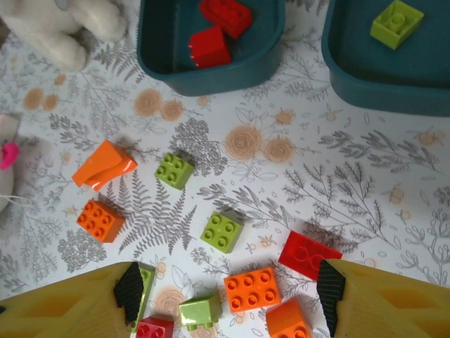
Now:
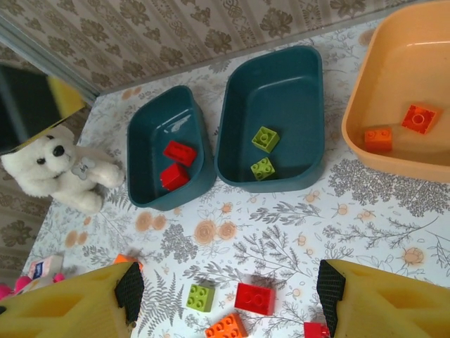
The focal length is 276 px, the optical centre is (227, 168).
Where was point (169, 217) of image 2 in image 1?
[189, 107]
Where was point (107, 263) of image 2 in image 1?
[85, 147]
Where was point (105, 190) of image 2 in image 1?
[93, 42]
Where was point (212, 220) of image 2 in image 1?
[258, 129]
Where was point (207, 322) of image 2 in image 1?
[223, 264]
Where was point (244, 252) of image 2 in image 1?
[300, 187]
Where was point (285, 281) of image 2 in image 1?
[355, 244]
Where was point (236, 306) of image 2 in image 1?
[281, 261]
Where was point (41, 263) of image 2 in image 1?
out of view
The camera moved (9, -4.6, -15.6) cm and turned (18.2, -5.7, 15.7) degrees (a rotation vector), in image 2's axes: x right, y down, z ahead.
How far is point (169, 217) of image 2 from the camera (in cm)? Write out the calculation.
In image 1: (189, 107)
Lens distortion: small
Without the rotation = (189, 107) rotated by (-18.2, 5.7, -15.7) degrees = (214, 203)
Shift in x = 214 − 169 = 45 px
Pixels from centre = 214 − 227 = -13 px
Depth = (focal length × move right − pixels from centre × move ahead) / shift = (276 × 9 − (-13) × (-15.6)) / 45 = (2484 − 202.8) / 45 = 2281.2 / 45 = 50.7 cm
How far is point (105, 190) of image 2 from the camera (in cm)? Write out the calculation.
In image 1: (93, 42)
Lens distortion: small
Without the rotation = (93, 42) rotated by (-18.2, 5.7, -15.7) degrees = (118, 171)
Shift in y = 171 − 190 = -19 px
Pixels from centre = 171 − 168 = 3 px
Depth = (focal length × move down − pixels from centre × move ahead) / shift = (276 × (-4.6) − 3 × (-15.6)) / (-19) = (-1269.6 − (-46.8)) / (-19) = -1222.8 / (-19) = 64.4 cm
